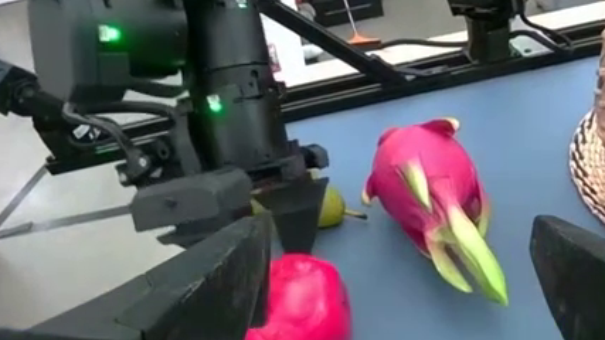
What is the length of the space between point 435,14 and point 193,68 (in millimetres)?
3042

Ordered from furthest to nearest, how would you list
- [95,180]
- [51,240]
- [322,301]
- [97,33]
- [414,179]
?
[95,180] > [51,240] > [414,179] > [322,301] > [97,33]

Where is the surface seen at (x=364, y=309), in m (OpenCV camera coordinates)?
(0.049, 0.108, 0.353)

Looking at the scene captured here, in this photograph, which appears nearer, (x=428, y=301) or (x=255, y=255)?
(x=255, y=255)

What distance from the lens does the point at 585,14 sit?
632 millimetres

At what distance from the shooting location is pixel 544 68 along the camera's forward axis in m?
0.565

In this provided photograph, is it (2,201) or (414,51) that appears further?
(2,201)

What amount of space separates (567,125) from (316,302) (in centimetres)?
34.9

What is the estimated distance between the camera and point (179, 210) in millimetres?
227

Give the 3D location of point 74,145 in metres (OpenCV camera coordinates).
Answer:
(-0.307, -0.034, 0.656)

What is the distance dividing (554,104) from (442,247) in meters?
0.282

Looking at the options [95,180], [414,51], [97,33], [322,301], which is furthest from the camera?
[95,180]

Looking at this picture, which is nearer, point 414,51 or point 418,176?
point 418,176

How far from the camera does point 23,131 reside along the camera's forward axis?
322.3 centimetres

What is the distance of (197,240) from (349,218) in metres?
0.216

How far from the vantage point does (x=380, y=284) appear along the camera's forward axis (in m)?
0.368

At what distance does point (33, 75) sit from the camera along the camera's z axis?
60.7 centimetres

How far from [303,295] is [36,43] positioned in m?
0.205

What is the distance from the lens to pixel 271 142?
28.8 cm

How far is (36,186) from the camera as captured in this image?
100.41 inches

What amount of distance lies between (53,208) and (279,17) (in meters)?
2.141

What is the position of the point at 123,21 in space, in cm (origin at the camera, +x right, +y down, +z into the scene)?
(-8.9, -7.5, 23.9)

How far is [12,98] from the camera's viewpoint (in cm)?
60.2
